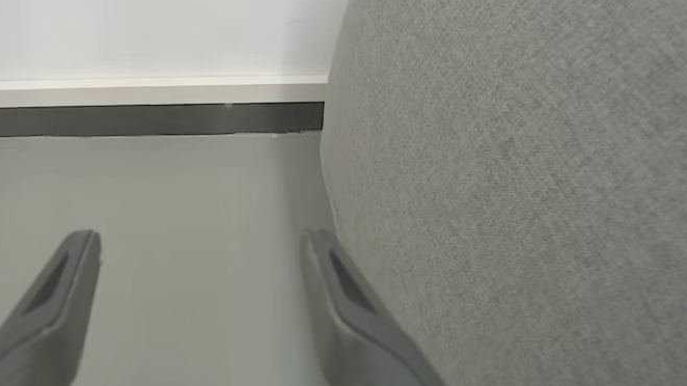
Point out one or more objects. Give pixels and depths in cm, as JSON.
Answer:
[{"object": "seat", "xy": [642, 183], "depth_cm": 13.9}]

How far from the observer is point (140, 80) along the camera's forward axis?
0.485 meters

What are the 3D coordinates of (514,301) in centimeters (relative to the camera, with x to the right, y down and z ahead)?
(4.9, 3.2, 16.2)

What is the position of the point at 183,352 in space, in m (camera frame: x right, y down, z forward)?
(-0.122, 0.124, 0.372)

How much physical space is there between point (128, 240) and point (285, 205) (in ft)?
0.503

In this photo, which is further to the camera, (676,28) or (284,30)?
(284,30)

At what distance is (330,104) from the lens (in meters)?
0.352

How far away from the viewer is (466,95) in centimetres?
20.1

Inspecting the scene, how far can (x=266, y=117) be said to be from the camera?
534 mm

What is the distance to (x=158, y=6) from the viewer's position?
440mm

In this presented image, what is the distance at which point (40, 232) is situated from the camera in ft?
1.391

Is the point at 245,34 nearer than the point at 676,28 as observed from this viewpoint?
No

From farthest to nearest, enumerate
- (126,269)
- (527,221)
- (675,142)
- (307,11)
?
1. (307,11)
2. (126,269)
3. (527,221)
4. (675,142)

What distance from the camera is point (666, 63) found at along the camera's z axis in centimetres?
14.6

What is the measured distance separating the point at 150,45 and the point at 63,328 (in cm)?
44.5

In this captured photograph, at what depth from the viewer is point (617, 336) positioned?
0.133 meters

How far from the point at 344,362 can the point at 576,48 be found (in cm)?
12.7

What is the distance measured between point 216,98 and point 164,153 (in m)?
0.082
